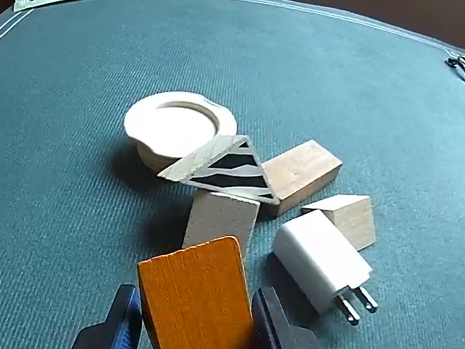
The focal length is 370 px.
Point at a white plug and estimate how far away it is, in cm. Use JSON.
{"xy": [312, 248], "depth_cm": 16.0}
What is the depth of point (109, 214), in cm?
19.3
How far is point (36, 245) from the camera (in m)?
0.17
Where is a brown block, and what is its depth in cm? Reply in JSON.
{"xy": [198, 319], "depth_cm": 9.8}
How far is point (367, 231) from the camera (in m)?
0.19
